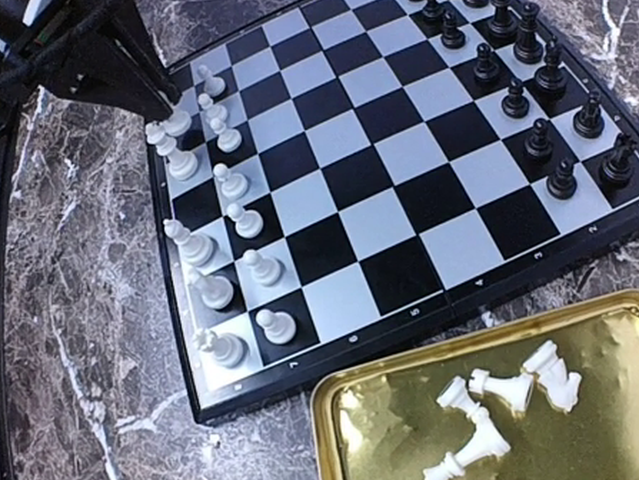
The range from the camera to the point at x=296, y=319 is 24.1 cm.
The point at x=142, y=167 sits 35.2 cm from the camera.
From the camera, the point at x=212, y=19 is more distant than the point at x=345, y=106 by 12.2 cm.
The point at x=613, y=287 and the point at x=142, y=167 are 32.2 cm apart.
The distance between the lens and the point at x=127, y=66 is 25.7 cm.
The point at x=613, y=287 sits 21.1 cm from the camera.
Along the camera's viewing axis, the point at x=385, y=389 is 22.6 cm out.
